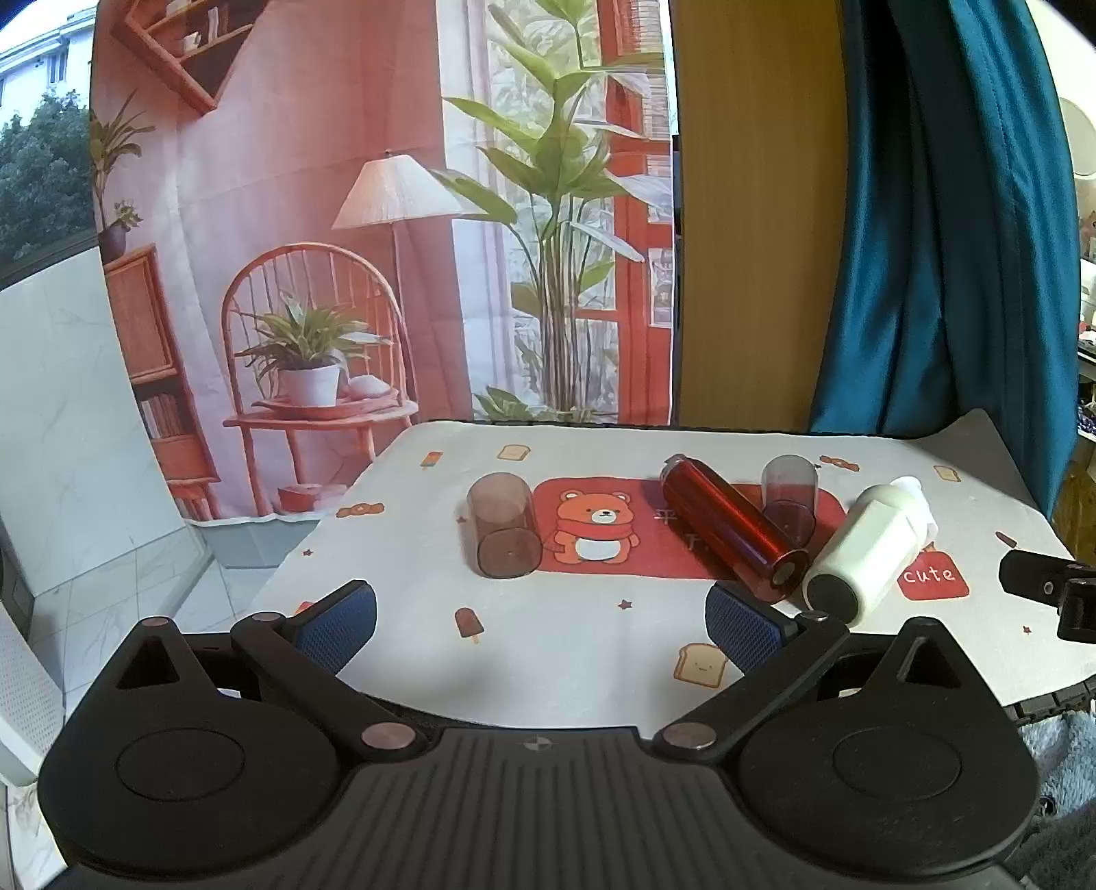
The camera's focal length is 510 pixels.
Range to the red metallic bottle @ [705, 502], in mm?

Roughly 497 mm.

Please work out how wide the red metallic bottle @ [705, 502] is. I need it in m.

Roughly 0.060 m.

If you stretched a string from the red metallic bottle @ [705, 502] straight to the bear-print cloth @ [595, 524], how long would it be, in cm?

Roughly 12.5 cm.

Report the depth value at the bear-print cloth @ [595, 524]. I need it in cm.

Roughly 55.6 cm.

